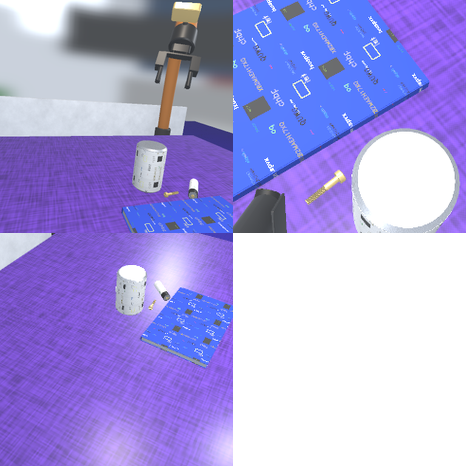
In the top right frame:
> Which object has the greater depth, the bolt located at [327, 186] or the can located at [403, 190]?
the bolt
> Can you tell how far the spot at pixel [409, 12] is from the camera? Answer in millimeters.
514 millimeters
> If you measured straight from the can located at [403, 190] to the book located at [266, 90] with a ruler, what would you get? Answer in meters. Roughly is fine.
0.19 meters
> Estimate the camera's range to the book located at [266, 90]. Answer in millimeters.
466 millimeters
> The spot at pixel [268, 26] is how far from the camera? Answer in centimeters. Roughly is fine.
49 centimeters
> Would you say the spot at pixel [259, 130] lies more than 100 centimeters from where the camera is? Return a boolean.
false
